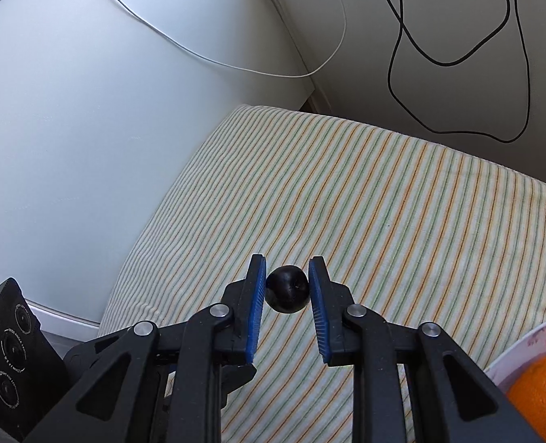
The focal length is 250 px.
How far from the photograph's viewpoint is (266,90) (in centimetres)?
39.2

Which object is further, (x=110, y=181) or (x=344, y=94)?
(x=344, y=94)

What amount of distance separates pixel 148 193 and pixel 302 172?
0.220 m

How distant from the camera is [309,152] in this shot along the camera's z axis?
0.246m

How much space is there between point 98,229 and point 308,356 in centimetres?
29.7

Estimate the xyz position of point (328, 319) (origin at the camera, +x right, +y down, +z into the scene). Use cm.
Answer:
(1.8, 3.3, 7.7)

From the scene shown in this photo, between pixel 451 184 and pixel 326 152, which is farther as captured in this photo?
pixel 326 152

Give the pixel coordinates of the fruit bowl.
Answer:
(533, 345)

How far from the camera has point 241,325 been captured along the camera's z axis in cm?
7.6

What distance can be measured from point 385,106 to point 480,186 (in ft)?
0.973

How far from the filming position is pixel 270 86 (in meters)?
0.394

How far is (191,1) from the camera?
0.744 ft

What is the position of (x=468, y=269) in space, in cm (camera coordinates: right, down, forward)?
(13.8, 3.8, 13.5)

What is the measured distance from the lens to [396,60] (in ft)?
0.928

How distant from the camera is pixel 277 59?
37.6 cm

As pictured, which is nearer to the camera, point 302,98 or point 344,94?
point 344,94

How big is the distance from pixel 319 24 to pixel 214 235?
1.183ft

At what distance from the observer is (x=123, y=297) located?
28.2 cm
